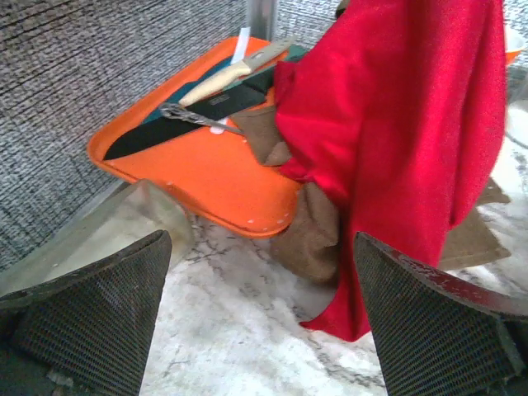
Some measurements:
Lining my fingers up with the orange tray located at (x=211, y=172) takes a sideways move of 4.3 centimetres to the left.
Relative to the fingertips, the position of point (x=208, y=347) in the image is lower.
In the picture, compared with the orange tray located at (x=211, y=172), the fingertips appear lower.
